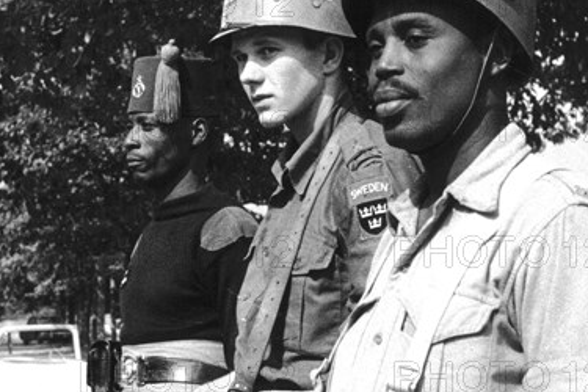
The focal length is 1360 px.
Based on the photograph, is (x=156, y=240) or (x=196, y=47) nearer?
(x=156, y=240)

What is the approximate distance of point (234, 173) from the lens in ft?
37.8

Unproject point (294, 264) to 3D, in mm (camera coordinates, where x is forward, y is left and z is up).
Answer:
(2938, 0, -147)

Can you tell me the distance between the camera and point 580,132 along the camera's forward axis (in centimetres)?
1386

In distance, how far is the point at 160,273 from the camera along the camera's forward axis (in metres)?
3.85

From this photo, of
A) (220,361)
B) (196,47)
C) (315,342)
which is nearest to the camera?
(315,342)

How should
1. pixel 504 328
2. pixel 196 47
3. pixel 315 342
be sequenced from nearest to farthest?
pixel 504 328, pixel 315 342, pixel 196 47

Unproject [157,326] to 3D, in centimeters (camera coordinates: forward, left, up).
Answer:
(385, 39, -37)

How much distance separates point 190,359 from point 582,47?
18.6 ft

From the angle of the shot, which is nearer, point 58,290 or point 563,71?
point 563,71

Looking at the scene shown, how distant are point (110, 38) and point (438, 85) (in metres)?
7.44

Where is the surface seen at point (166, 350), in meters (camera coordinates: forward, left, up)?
(3.84, 0.36, -0.44)

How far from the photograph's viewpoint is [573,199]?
71.6 inches

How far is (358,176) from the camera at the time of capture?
2.94 metres

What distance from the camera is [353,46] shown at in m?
3.33

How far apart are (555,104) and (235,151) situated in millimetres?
2788

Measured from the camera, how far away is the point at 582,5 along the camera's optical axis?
863 cm

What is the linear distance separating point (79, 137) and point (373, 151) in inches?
551

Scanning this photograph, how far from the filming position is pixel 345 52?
3.32 metres

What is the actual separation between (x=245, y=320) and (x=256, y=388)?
154 millimetres

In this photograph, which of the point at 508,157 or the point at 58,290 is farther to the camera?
the point at 58,290

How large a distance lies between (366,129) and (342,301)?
1.37 feet

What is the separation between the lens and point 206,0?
9069mm
